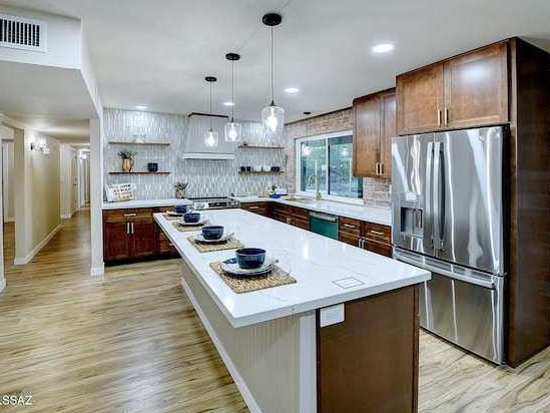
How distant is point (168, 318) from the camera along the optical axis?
3.11m

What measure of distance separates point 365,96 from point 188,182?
330 centimetres

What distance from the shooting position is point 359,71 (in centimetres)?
327

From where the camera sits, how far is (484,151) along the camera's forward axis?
2.40 meters

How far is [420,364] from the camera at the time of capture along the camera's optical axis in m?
2.44

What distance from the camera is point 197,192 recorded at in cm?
594

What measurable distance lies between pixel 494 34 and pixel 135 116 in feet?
16.1

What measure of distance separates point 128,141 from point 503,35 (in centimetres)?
493

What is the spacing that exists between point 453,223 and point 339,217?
1619mm

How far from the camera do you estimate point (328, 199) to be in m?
5.65

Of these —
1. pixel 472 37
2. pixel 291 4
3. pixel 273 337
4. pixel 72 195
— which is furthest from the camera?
pixel 72 195

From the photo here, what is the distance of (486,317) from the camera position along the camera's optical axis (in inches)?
97.7

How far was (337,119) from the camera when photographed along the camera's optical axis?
525 centimetres

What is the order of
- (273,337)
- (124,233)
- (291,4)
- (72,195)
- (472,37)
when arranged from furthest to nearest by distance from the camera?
(72,195), (124,233), (472,37), (291,4), (273,337)

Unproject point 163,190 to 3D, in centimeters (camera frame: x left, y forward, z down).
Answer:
(195, 568, -27)

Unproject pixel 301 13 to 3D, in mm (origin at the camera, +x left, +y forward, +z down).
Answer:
(-165, 2089, -1234)

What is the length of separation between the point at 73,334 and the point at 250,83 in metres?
3.04

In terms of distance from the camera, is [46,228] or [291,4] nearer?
[291,4]

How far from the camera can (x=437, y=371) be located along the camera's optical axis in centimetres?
235

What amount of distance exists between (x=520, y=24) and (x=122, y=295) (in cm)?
427

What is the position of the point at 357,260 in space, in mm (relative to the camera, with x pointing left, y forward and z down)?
(-470, 1892, 308)

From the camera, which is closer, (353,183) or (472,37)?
(472,37)

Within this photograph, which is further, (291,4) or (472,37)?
(472,37)
